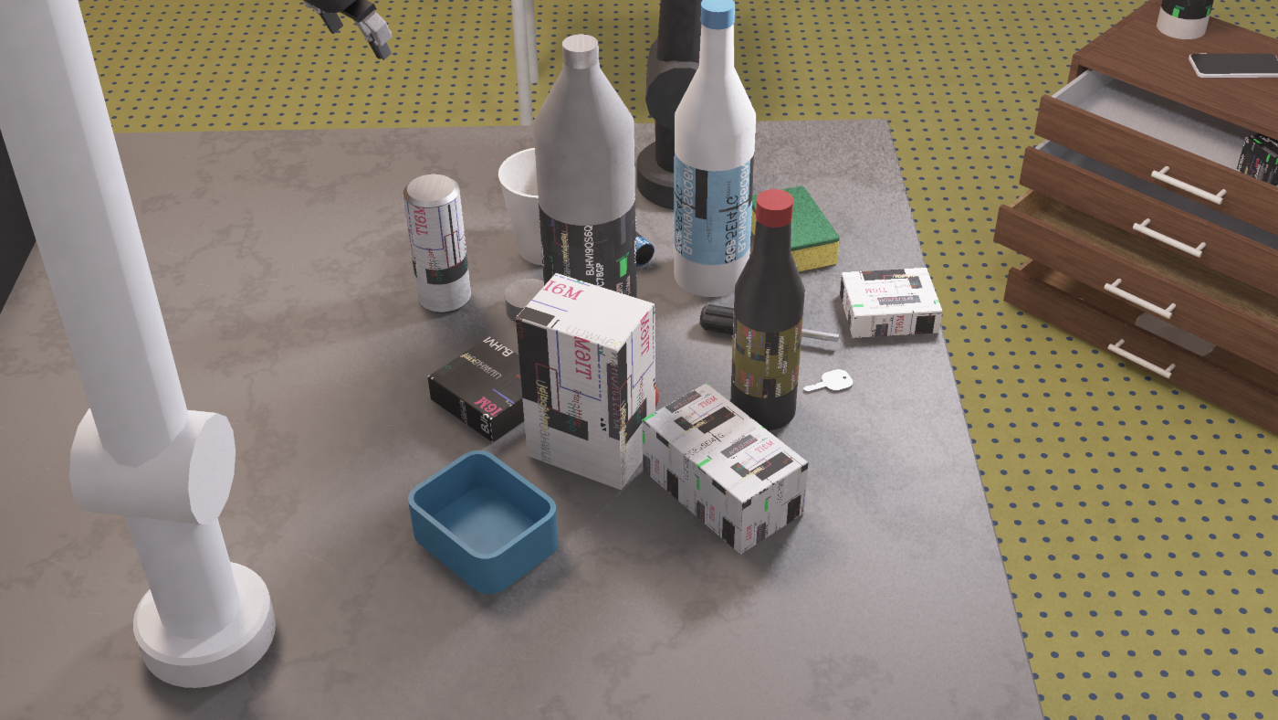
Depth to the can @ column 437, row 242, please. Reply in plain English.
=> That's 1.42m.
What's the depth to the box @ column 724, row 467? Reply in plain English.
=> Roughly 1.22m from the viewpoint.
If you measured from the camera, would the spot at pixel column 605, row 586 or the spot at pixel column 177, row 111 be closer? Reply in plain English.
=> It looks like the spot at pixel column 605, row 586 is nearer.
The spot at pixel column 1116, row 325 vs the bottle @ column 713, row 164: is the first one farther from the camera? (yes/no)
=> Yes
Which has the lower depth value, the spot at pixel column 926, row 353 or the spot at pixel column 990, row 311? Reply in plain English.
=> The spot at pixel column 926, row 353, it seems.
